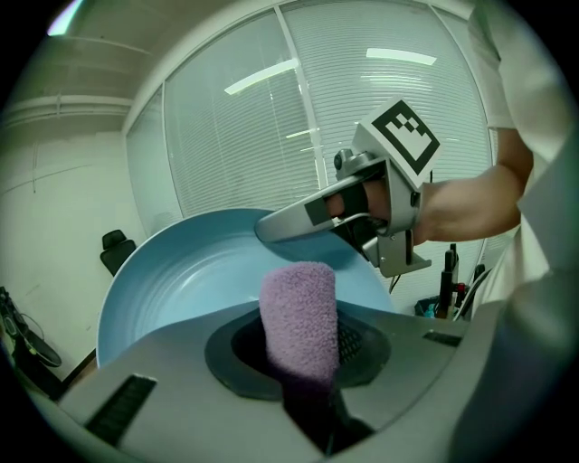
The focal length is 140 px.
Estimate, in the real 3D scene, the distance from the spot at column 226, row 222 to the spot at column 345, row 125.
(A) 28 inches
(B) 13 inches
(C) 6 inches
(A) 28 inches
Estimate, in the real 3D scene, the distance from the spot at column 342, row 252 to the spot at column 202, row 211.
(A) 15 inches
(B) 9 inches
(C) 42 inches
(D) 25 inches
(C) 42 inches
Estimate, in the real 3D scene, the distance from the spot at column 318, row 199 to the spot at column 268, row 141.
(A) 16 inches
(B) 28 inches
(B) 28 inches
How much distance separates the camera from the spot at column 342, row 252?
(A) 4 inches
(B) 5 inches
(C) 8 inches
(B) 5 inches
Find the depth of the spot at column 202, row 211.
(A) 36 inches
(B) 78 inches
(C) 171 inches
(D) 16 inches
(A) 36 inches
